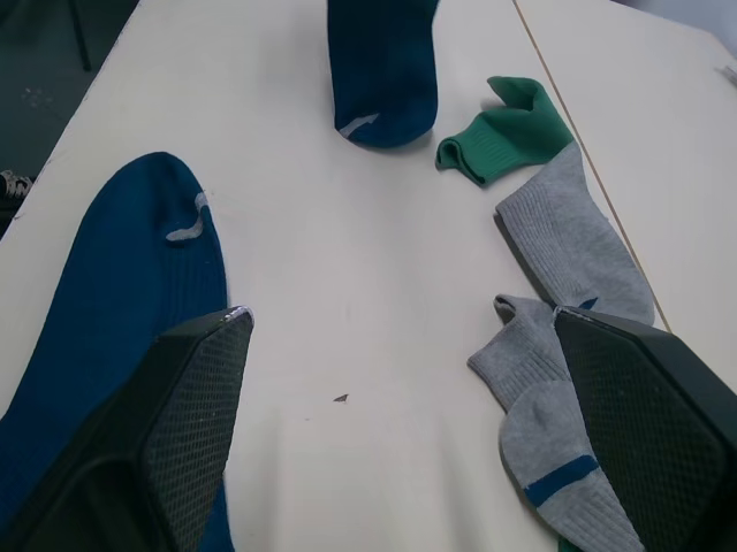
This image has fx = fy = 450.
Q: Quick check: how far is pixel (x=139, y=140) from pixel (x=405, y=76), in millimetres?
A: 178mm.
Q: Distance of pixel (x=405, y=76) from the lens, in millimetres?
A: 311mm.
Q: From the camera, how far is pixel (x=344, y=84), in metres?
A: 0.313m.
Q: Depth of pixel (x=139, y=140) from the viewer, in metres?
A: 0.269m.
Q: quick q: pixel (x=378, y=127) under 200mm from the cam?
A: No.
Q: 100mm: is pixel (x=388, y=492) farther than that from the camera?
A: Yes.
